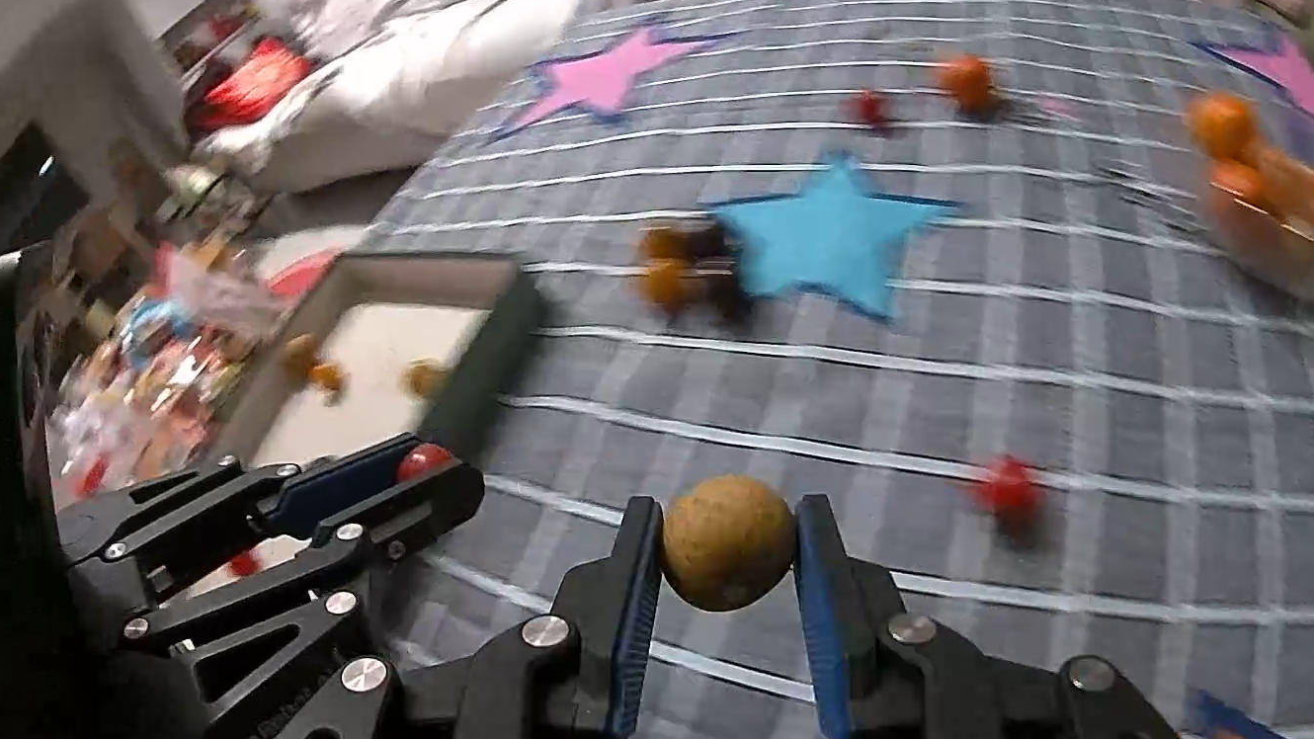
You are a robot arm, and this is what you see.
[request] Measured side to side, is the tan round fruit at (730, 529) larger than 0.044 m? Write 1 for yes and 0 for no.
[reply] 0
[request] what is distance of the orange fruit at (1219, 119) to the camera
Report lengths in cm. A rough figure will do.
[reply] 20 cm
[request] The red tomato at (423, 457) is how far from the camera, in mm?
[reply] 166 mm
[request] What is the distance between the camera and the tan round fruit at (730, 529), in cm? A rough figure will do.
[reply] 11 cm
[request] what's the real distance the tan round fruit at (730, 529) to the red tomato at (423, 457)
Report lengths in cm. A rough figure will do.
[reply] 11 cm
